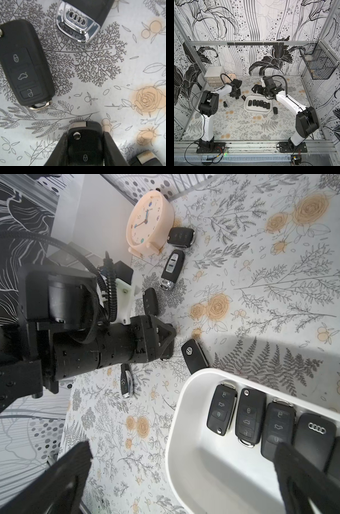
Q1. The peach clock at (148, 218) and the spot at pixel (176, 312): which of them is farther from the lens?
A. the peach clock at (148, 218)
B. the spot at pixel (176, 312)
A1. A

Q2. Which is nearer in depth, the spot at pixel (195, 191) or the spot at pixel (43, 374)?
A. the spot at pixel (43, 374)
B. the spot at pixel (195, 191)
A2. A

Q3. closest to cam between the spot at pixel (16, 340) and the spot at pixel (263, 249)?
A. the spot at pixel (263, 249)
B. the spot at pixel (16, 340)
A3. B

